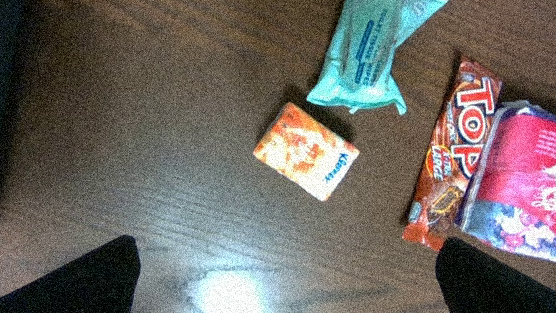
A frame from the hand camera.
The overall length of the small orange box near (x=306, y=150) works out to 73 mm.
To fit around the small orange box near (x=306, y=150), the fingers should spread 52 mm.
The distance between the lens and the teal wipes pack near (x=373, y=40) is 243 mm.
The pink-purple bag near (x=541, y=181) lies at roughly 252 mm from the camera.
